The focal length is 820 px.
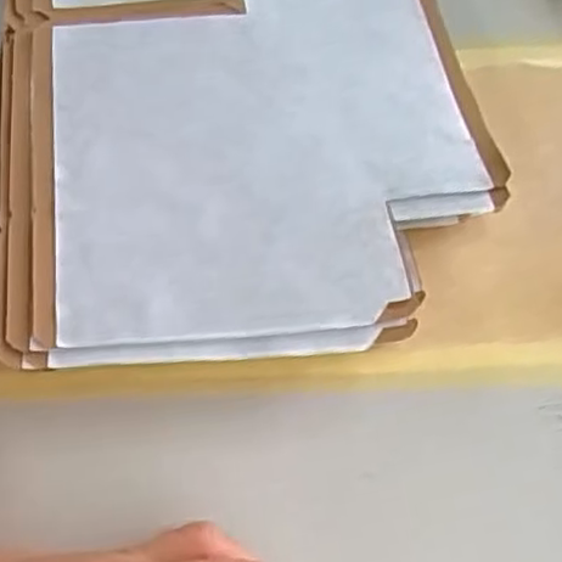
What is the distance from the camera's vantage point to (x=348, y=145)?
351 millimetres

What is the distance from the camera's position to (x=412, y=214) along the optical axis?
338mm

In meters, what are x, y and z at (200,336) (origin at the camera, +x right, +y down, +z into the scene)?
(-0.030, 0.020, 0.301)

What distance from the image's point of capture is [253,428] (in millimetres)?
311

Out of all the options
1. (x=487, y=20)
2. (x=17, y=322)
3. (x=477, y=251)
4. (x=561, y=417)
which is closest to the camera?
(x=17, y=322)

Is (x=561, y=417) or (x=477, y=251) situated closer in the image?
(x=561, y=417)

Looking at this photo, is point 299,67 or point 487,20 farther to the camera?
point 487,20

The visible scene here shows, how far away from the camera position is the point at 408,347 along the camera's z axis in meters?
0.335

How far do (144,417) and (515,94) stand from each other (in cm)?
24.2

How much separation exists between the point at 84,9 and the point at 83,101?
58 millimetres

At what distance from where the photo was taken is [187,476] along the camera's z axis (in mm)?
302

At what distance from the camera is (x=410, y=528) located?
30.3cm

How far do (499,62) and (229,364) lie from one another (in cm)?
21.9

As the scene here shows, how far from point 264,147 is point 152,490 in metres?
0.145

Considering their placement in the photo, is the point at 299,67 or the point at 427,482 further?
the point at 299,67

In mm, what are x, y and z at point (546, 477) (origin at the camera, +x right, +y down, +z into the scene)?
(96, 71, 318)

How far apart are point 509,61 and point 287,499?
0.831 feet

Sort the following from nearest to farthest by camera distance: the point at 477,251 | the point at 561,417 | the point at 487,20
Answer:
the point at 561,417 < the point at 477,251 < the point at 487,20

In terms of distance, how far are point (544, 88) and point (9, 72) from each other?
26.1 cm

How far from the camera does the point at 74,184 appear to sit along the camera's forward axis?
1.074 ft

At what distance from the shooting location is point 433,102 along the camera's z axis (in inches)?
14.50

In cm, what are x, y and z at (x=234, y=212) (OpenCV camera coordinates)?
(-1.9, -2.8, 32.7)

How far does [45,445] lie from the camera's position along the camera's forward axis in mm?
302
